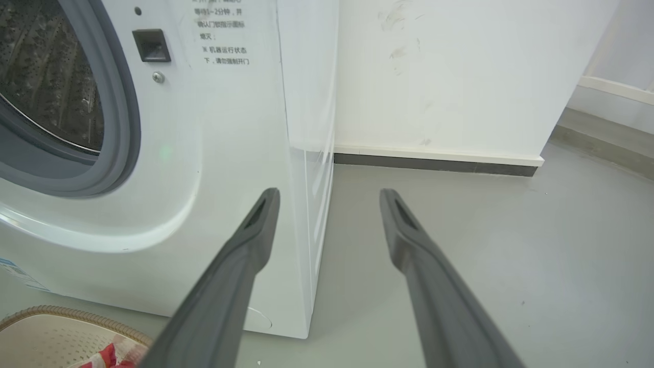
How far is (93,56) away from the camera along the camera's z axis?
187mm

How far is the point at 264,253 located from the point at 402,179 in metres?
0.81

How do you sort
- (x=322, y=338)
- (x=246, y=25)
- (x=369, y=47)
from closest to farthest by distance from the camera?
(x=246, y=25) < (x=322, y=338) < (x=369, y=47)

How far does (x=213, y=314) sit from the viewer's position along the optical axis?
6.2 centimetres

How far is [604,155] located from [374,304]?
115.4 cm

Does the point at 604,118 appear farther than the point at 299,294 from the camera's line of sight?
Yes

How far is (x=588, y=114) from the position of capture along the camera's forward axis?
3.672 feet

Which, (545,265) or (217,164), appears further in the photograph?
(545,265)

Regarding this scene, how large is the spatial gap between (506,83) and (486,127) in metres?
0.13

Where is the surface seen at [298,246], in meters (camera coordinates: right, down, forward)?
(-0.029, 0.071, 0.279)

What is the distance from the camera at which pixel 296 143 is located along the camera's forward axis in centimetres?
22.0

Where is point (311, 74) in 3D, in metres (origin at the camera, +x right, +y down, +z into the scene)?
(-0.014, -0.117, 0.278)

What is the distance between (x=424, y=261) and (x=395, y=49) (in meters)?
0.73

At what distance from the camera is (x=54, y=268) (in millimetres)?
405

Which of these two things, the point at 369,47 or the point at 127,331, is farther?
the point at 369,47

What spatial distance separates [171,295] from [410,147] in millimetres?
746

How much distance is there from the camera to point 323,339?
46.6 cm

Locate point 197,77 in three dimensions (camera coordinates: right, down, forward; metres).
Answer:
(-0.086, -0.070, 0.170)

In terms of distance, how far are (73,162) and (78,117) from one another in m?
0.12

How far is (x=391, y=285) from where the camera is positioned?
55.0 cm

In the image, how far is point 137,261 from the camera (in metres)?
0.34

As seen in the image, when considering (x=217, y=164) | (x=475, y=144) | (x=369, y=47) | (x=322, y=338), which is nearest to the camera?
(x=217, y=164)

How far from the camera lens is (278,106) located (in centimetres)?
17.7
